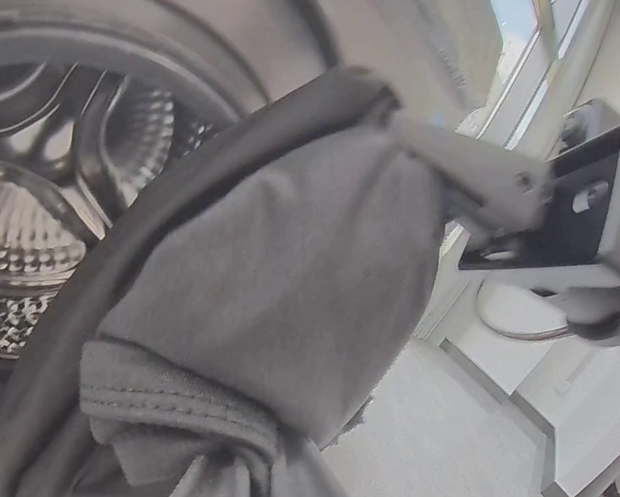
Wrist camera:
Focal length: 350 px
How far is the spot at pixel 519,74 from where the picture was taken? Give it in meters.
1.757 m
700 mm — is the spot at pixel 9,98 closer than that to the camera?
yes
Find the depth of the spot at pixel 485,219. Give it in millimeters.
133 mm
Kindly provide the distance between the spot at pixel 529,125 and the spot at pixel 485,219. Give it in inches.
94.0 in
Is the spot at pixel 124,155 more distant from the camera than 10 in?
yes
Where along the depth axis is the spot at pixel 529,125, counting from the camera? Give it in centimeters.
198.3 cm
